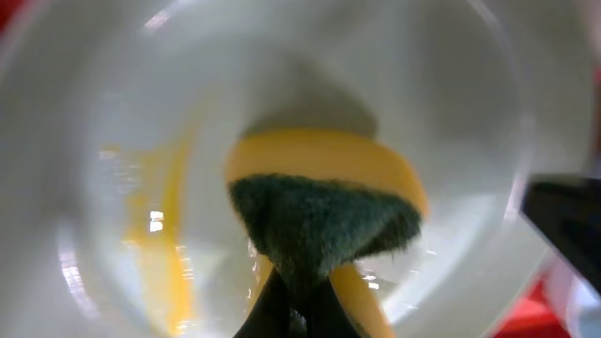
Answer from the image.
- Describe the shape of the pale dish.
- The dish is round with a raised rim.
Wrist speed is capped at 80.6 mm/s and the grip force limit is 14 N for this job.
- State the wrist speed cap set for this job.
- The wrist speed is capped at 80.6 mm/s.
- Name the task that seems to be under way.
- Cleaning a dirty dish
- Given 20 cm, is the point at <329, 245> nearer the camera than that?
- yes
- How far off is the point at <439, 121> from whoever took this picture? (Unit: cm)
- 11.3 cm
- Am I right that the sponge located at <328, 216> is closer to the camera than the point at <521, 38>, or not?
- yes
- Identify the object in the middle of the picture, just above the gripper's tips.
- A yellow and dark green sponge
